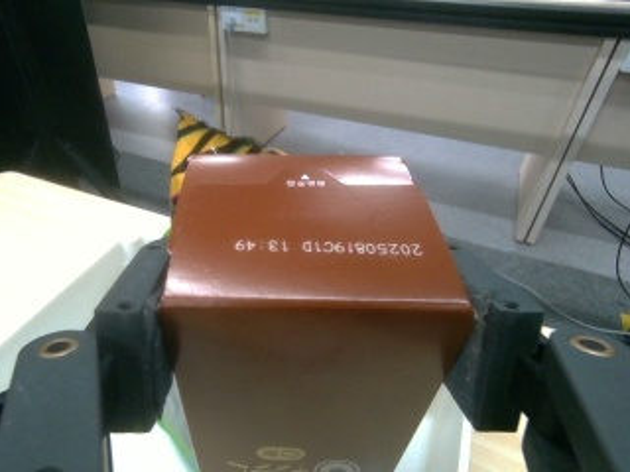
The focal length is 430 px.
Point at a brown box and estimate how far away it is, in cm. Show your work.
Pixel: (319, 315)
Endpoints: (162, 313), (471, 313)
Apparent span = 471 - 162 = 309 px
Real span ~ 5.3 cm
Depth = focal length * real span / apparent span = 430 * 5.3 / 309 = 7.4 cm
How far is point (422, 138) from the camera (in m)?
2.173
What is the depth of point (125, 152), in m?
2.033
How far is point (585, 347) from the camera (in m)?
0.065
